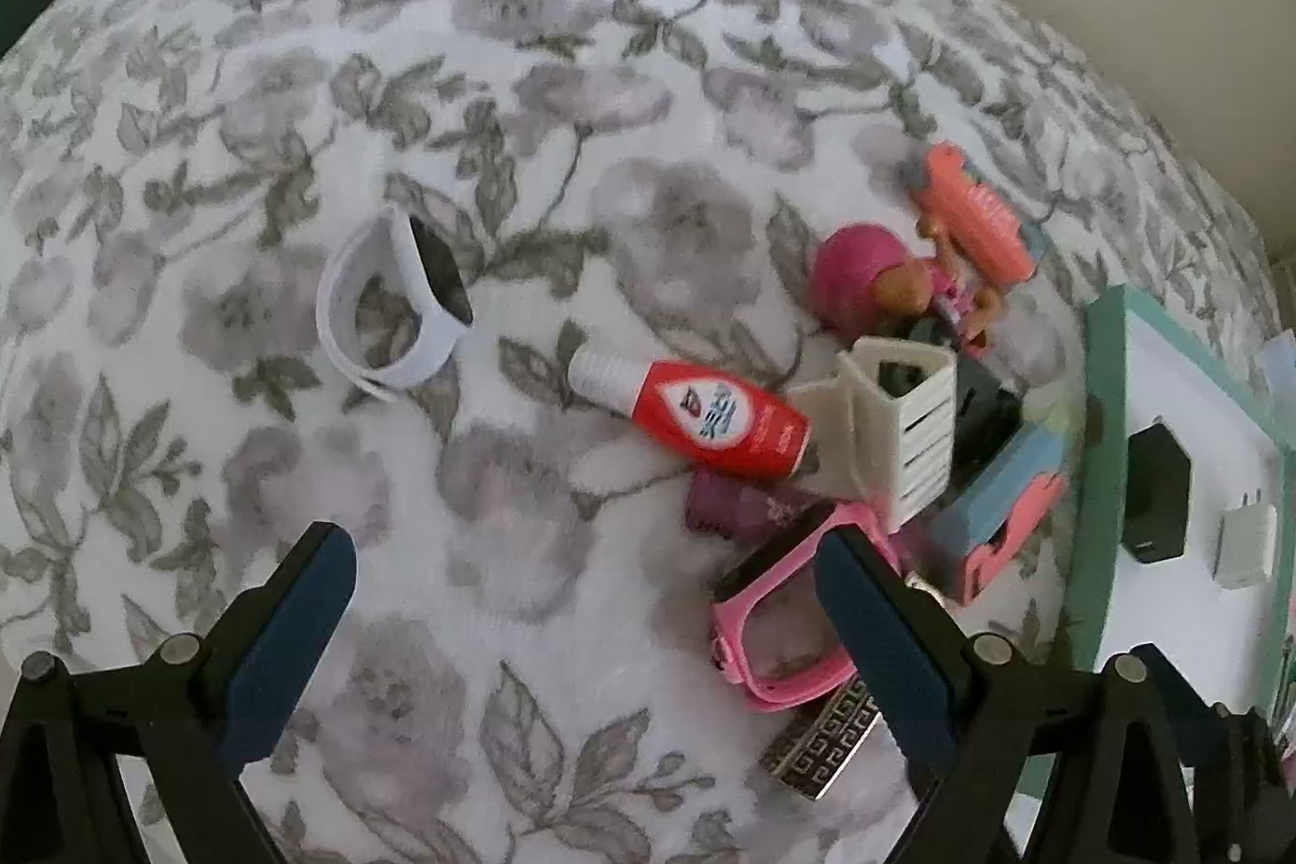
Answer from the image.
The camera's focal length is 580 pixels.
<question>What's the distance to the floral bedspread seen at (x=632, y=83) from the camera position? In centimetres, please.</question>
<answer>23.2 centimetres.</answer>
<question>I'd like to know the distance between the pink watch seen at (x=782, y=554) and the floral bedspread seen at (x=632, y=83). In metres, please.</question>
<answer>0.200 metres.</answer>
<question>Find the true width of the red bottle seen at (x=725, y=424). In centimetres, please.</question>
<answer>2.7 centimetres.</answer>
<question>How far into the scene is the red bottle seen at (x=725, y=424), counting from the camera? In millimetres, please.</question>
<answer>164 millimetres.</answer>
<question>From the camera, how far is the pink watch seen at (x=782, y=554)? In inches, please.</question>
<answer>5.9 inches.</answer>
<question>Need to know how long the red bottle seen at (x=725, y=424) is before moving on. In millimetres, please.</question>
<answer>75 millimetres.</answer>
